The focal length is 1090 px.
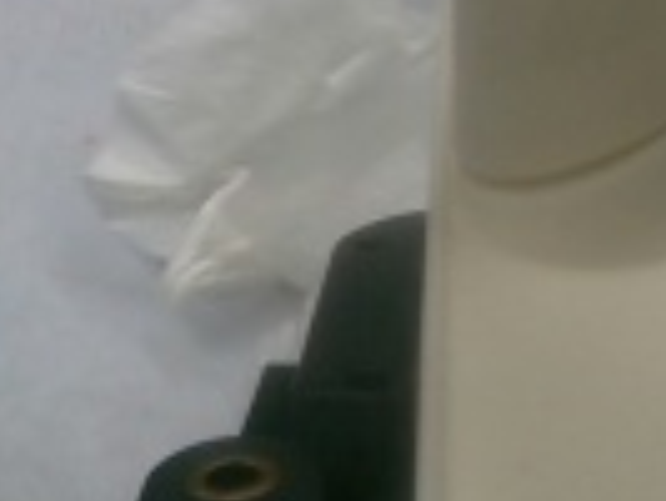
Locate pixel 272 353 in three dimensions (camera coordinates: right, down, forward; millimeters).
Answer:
(-11, 20, 213)

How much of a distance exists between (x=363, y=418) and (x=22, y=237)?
174mm

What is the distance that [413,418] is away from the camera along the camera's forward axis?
3.17 inches

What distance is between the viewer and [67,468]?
20.0 centimetres

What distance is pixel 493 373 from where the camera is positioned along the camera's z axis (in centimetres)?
8.4

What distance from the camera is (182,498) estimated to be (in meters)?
0.071

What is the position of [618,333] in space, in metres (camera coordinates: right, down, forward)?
(0.023, 0.007, 0.085)

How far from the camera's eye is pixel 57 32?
0.953 ft

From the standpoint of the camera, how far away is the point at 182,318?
22.1 centimetres

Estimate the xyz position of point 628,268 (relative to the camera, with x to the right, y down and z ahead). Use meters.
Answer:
(0.025, 0.001, 0.089)

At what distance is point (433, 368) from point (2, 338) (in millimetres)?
156

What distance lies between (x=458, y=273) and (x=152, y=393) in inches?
5.04

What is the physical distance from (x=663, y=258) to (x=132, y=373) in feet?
0.466

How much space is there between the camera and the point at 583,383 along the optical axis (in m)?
0.082

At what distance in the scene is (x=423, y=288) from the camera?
0.094 meters

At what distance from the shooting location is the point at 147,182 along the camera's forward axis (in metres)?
0.237
